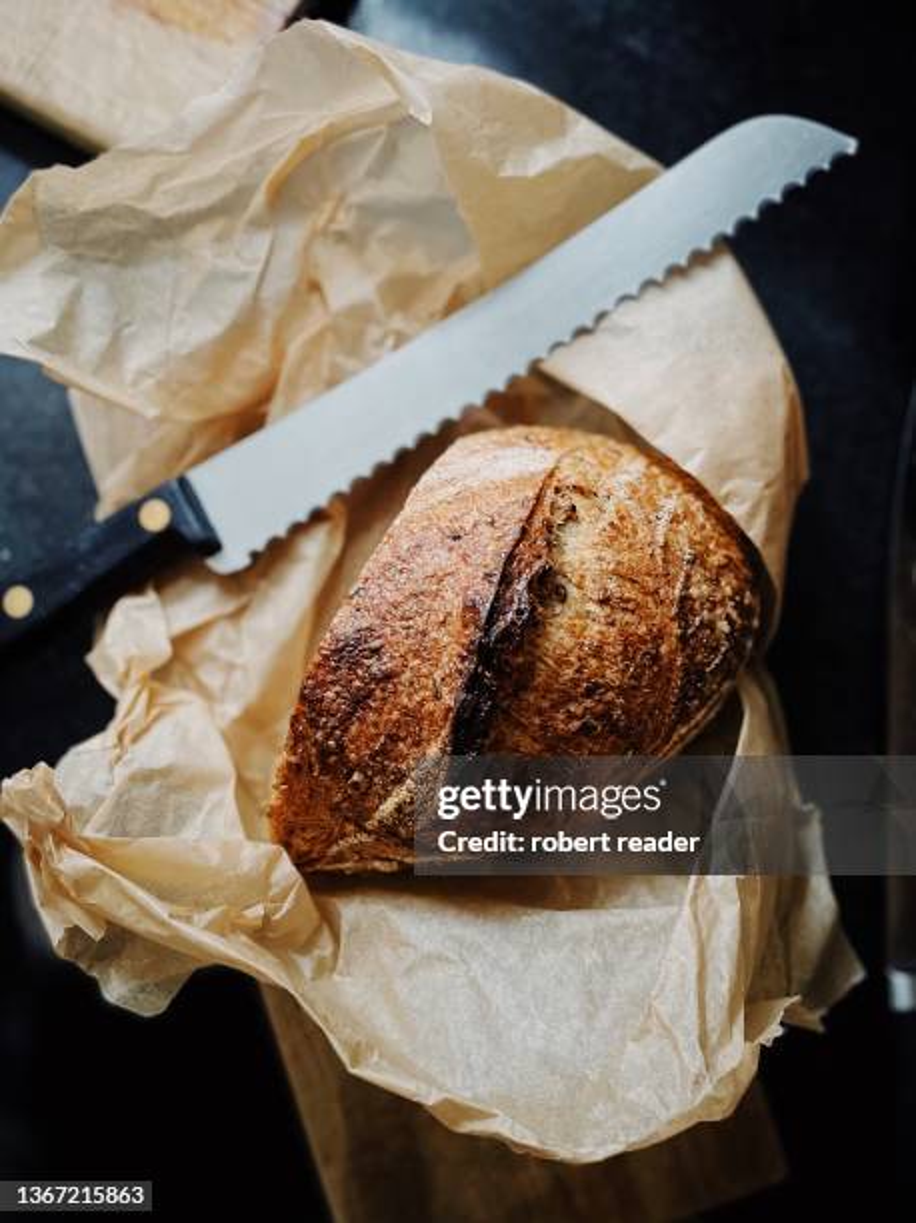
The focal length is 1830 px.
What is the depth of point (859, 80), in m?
0.573
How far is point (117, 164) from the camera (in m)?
0.501
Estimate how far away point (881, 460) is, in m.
0.560
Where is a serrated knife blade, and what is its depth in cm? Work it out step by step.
Location: (501, 332)
Edge pixels: (213, 518), (831, 128)
Span in pixels = sqrt((831 - 213)**2 + (518 - 128)**2) = 731 px
Real span ~ 20.5 cm
Depth = focal length * real span / span in pixels = 1830 * 20.5 / 731 = 51.3 cm
